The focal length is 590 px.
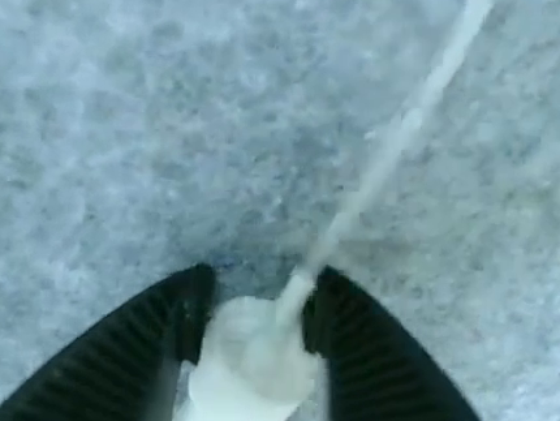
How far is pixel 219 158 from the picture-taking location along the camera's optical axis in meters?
0.097

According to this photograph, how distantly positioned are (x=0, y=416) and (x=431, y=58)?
83 mm

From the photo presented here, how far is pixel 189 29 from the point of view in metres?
0.082

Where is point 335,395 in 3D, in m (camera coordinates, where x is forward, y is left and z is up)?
(0.092, -0.008, -0.028)

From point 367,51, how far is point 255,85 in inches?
0.71

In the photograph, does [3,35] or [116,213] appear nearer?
[3,35]

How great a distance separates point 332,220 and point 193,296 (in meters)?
0.030

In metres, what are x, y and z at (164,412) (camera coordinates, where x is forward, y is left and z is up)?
(0.097, 0.019, -0.033)

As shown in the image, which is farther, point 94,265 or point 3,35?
point 94,265

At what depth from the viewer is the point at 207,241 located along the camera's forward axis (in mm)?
108

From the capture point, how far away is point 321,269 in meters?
0.118

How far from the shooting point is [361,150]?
0.335 ft

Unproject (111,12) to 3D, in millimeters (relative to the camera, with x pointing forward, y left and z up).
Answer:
(78, 23, 27)

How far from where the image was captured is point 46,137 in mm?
87

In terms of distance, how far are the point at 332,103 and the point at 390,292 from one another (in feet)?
0.169

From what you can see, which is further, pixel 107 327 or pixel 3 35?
pixel 107 327

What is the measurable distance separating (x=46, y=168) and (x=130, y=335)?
31 mm

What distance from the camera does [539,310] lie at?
146mm

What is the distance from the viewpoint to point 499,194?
0.384ft

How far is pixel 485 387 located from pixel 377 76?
0.106 meters

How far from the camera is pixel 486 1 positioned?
0.291ft
